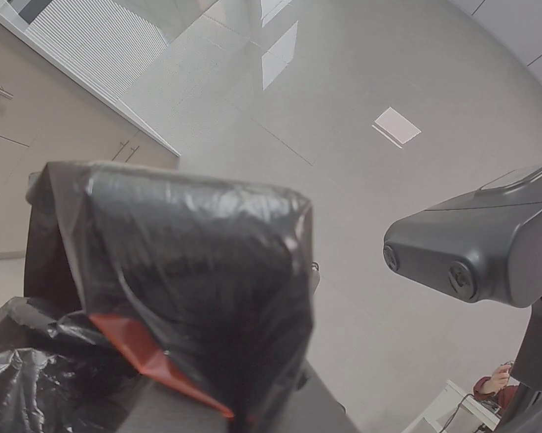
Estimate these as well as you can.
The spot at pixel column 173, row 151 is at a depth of 119 centimeters.
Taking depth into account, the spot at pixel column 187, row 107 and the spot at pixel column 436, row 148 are 141 centimeters apart.
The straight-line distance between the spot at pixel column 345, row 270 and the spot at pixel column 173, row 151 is 104 centimeters.
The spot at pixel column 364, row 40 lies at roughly 128 centimeters from the camera.
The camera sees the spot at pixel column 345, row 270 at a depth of 126 centimeters.
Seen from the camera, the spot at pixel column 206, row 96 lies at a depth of 127 centimeters.
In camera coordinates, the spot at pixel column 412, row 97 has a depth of 128 centimeters.
